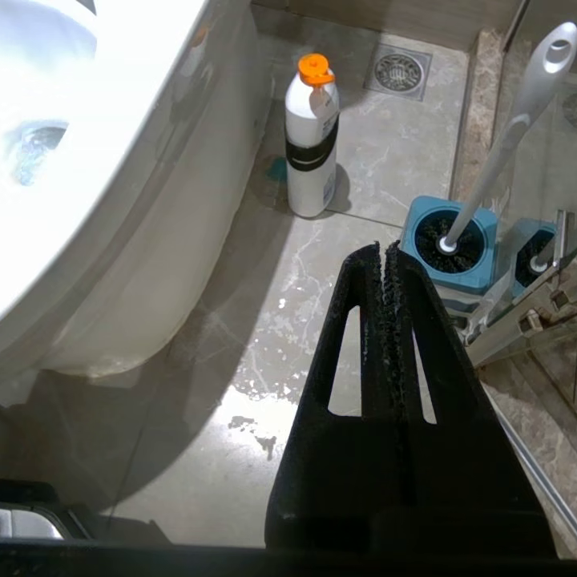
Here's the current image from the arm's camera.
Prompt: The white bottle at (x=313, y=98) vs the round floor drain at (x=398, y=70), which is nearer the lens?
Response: the white bottle

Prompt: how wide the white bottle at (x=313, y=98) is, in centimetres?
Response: roughly 5.5 cm

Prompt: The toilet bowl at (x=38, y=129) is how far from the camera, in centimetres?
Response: roughly 53.3 cm

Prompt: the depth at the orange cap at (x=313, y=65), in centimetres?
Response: roughly 49.5 cm

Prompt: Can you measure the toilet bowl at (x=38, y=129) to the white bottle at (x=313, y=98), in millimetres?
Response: roughly 286 mm

